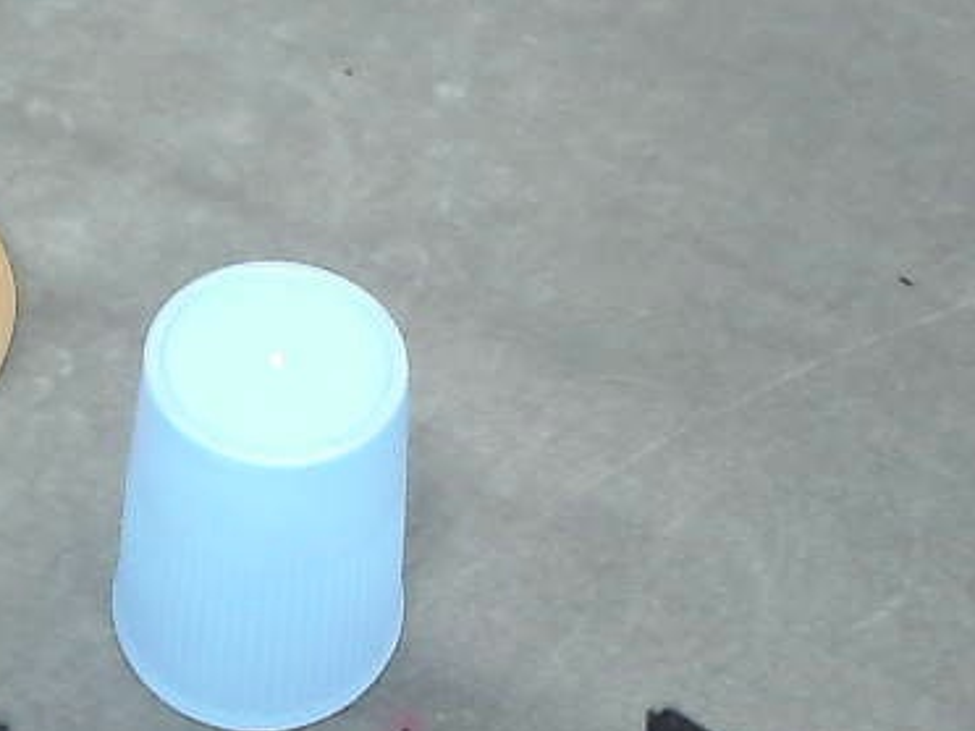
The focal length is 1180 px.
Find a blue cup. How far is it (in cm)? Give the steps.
Location: (263, 525)
Edges: (127, 492), (404, 500)
Size in the image = sqrt((404 - 127)**2 + (500 - 492)**2) = 277 px
True size ~ 6.5 cm
Depth = focal length * true size / size in the image = 1180 * 6.5 / 277 = 27.7 cm
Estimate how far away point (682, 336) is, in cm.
41.1
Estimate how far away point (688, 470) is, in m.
0.380
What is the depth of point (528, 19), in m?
0.503
